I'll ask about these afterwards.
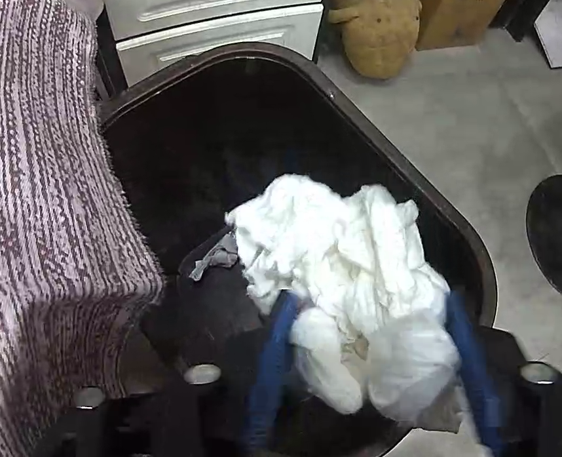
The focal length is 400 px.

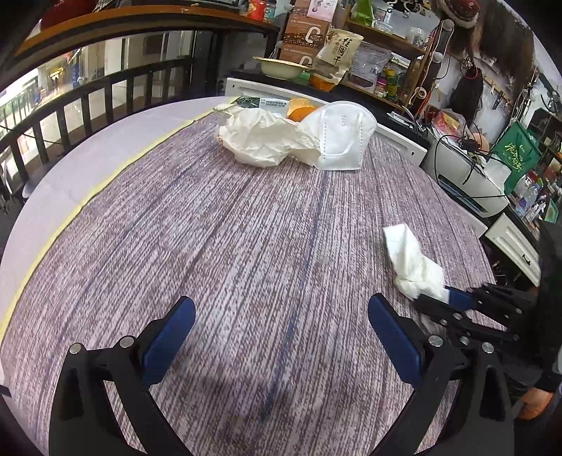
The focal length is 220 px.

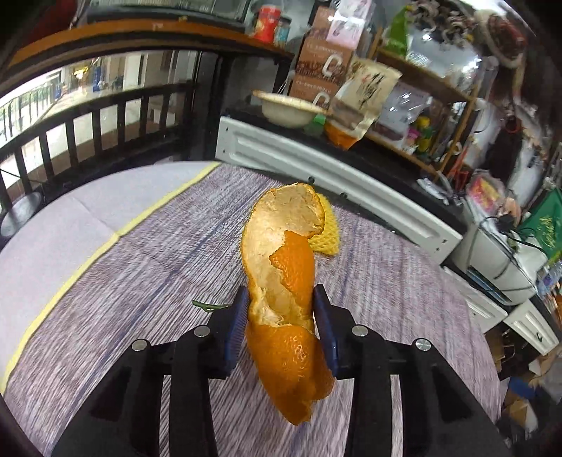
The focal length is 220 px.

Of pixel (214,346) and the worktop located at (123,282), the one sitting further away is the worktop located at (123,282).
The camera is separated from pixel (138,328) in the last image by 0.14 m.
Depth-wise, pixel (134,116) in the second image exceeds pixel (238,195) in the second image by 0.10 m.
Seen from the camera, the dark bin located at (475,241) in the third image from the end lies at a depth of 0.25 m.
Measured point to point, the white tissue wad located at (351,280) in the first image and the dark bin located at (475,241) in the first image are 0.17 m apart.
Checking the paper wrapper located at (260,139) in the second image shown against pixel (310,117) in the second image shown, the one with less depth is the paper wrapper located at (260,139) in the second image shown.
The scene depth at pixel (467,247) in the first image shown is 0.26 m.
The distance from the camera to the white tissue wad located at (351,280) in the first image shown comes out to 0.12 m.
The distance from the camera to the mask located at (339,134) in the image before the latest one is 0.27 m.
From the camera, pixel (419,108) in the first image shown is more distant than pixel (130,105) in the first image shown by 0.67 m.
